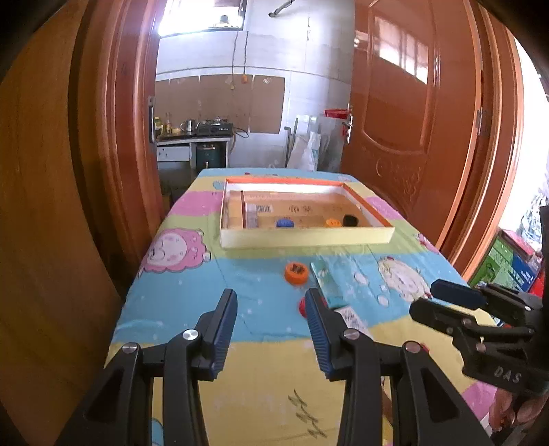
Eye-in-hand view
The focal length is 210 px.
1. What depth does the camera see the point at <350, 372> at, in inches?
Its depth is about 2.4 inches.
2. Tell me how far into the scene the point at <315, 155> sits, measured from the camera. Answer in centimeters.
The depth is 157.6 centimeters.
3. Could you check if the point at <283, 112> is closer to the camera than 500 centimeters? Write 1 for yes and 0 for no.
1
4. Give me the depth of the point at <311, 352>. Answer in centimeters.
The camera is 17.6 centimeters from the point at <311, 352>.
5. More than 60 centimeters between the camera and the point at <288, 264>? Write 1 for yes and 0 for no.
0
